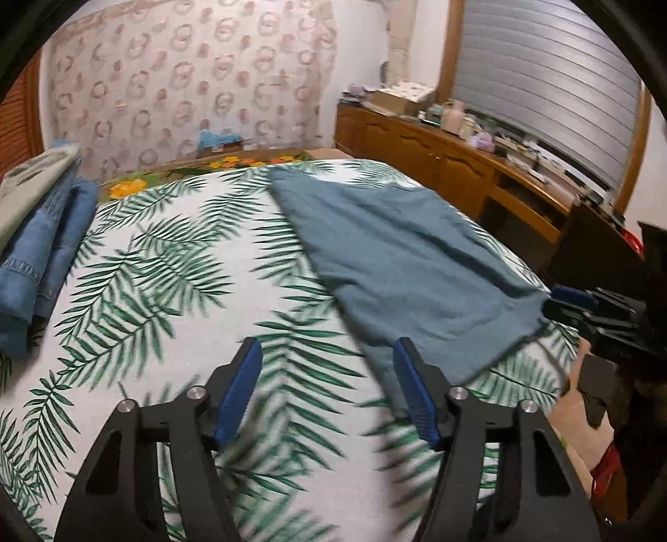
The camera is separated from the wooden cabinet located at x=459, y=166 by one hundred sixteen centimetres.
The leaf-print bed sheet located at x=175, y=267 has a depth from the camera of twenty centimetres.
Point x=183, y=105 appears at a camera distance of one hundred thirty-two centimetres.
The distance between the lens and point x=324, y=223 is twenty-four centimetres.
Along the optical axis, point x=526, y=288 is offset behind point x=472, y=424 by fifteen centimetres.
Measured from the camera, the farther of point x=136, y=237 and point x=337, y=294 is point x=136, y=237.
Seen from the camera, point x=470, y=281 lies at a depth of twenty-one centimetres.
